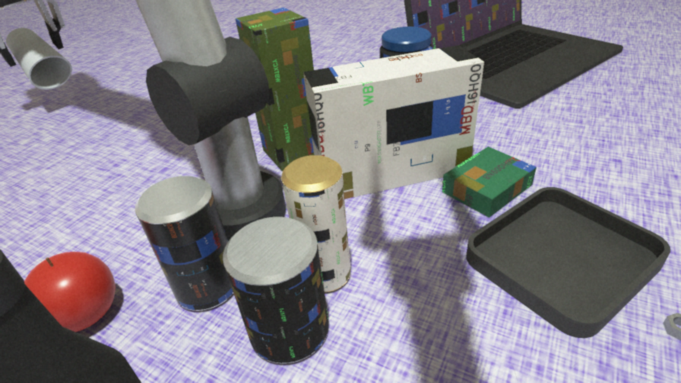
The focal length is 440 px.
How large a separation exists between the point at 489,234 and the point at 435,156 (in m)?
0.13

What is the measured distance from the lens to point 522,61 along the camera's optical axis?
2.734ft

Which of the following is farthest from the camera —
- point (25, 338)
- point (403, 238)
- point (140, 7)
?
point (403, 238)

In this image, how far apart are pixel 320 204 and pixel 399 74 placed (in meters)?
0.20

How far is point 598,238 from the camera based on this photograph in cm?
46.7

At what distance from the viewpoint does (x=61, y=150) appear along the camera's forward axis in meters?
0.71

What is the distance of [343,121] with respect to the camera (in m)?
0.49

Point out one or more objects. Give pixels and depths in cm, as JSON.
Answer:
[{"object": "tray", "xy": [567, 259], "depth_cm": 44.7}, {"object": "can", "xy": [278, 288], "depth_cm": 31.9}, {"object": "box", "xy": [488, 181], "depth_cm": 51.8}]

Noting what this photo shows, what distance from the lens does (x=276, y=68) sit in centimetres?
53.6

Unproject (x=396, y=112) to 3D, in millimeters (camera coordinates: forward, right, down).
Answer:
(502, 64, -91)

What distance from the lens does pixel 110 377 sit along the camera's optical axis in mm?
217

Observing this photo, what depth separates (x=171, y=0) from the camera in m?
0.38

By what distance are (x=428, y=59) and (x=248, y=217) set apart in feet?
0.91

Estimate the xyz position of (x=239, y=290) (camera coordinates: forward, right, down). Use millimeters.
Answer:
(330, -76, 75)

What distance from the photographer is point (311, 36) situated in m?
1.08

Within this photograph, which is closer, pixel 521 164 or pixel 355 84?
pixel 355 84

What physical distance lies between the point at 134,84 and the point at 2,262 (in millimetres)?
846

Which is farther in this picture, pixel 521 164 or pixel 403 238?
pixel 521 164
